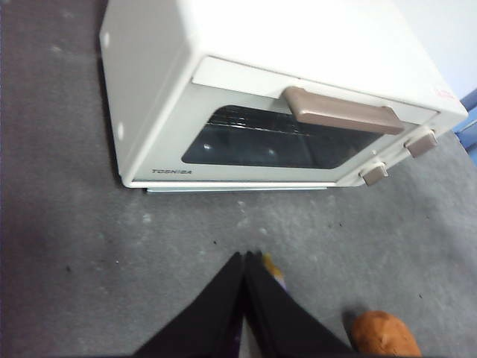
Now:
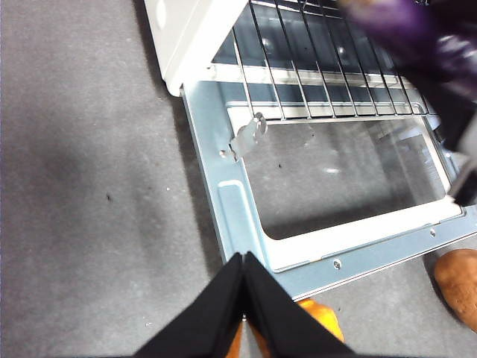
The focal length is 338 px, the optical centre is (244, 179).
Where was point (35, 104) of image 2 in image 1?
[17, 196]
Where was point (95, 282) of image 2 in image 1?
[49, 337]
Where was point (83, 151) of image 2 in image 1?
[51, 231]
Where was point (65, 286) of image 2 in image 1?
[25, 340]
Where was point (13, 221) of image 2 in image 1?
out of view
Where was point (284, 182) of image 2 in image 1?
[217, 255]
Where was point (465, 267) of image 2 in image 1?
[371, 326]
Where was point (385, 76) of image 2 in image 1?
[304, 170]
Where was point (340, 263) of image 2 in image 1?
hidden
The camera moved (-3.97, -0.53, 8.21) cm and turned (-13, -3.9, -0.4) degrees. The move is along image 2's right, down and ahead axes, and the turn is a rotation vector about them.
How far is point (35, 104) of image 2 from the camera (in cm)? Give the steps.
Same point in image 1: (17, 196)
Lens distortion: small
With the camera's turn undone = (17, 196) rotated by (13, 3.9, 0.4) degrees = (46, 118)
Shift in y = 118 - 104 = 14 px
Pixels from centre = 118 - 179 = -61 px
Depth = (focal length · move down - pixels from centre · move ahead) / shift = (338 · (-0.53) - (-61) · 8.21) / 14 = (-179.14 - (-500.81)) / 14 = 321.67 / 14 = 23.0 cm
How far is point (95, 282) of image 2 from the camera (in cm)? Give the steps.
Same point in image 1: (49, 337)
Lens distortion: small
With the camera's turn undone = (49, 337) rotated by (13, 3.9, 0.4) degrees = (90, 246)
Shift in y = 246 - 282 = -36 px
Pixels from centre = 246 - 179 = 67 px
Depth = (focal length · move down - pixels from centre · move ahead) / shift = (338 · (-0.53) - 67 · 8.21) / (-36) = (-179.14 - 550.07) / (-36) = -729.21 / (-36) = 20.3 cm
